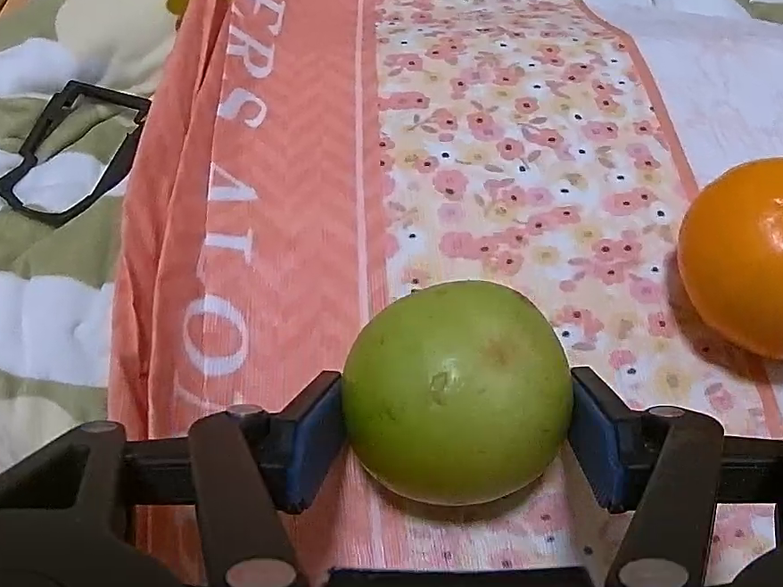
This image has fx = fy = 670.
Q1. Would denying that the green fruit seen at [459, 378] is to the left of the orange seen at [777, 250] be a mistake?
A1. yes

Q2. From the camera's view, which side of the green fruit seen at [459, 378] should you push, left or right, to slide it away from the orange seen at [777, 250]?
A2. right

